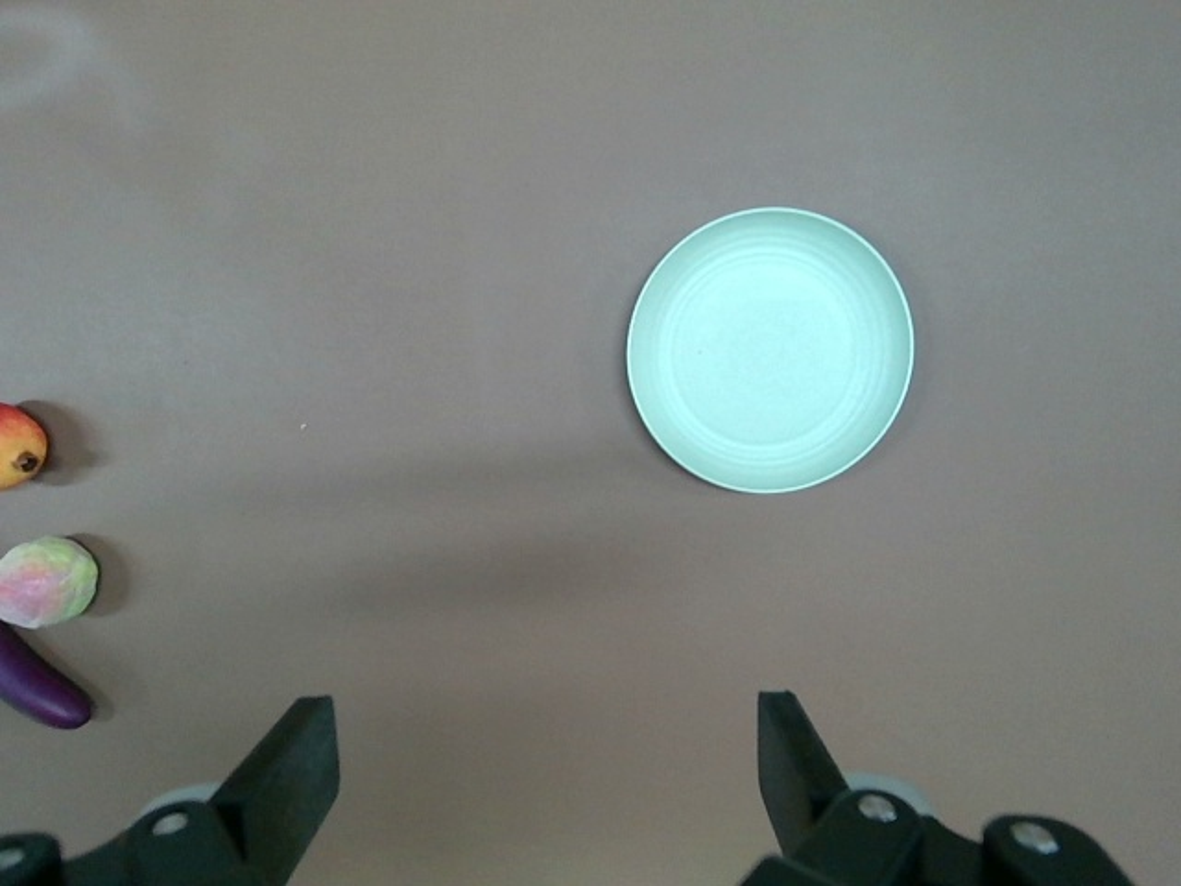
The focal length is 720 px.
width of the plate at 772,331? Give it in cm. A rough figure will do. Reply in plain English.
About 23 cm across.
